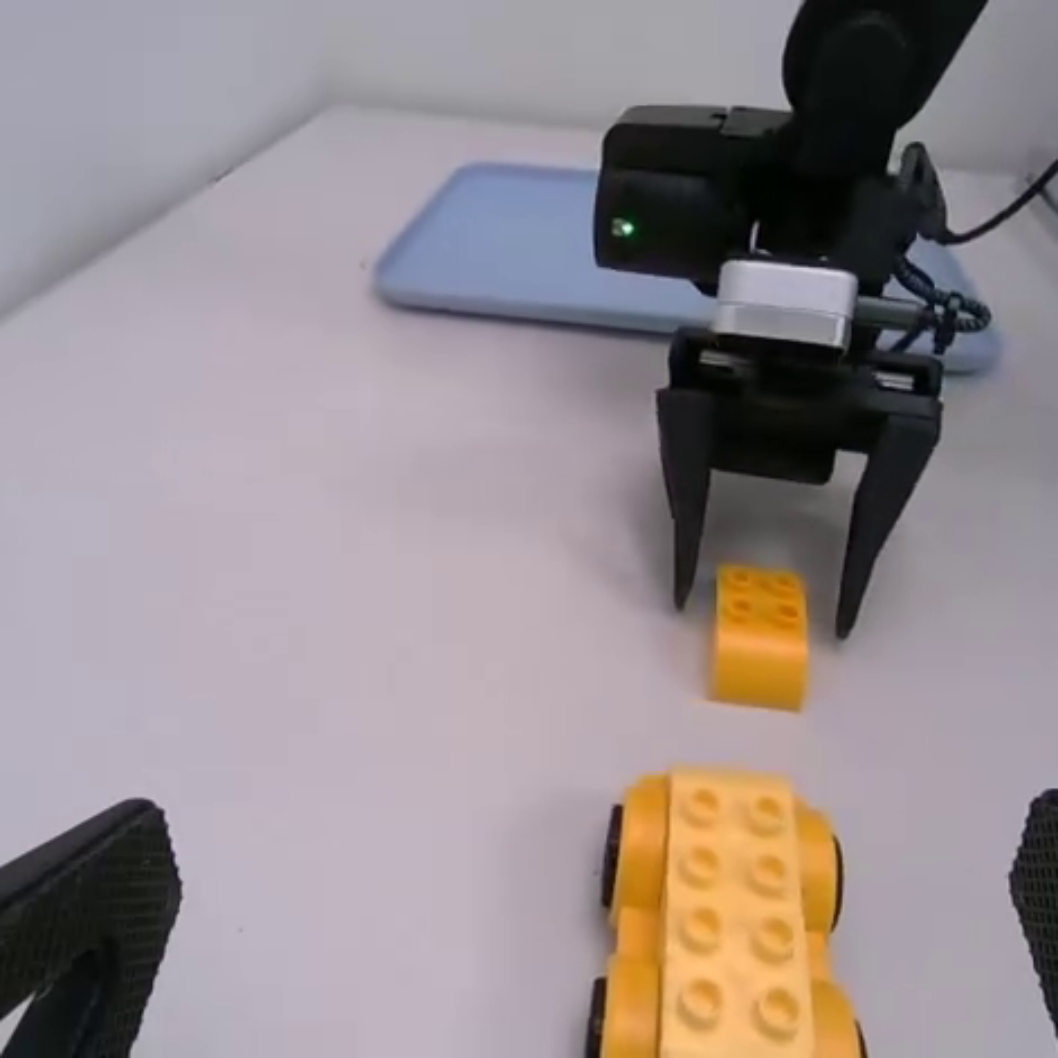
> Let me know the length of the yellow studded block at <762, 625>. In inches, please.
1.9in
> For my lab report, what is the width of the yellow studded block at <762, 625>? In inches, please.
1.2in
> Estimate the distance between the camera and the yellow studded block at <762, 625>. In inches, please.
11.8in
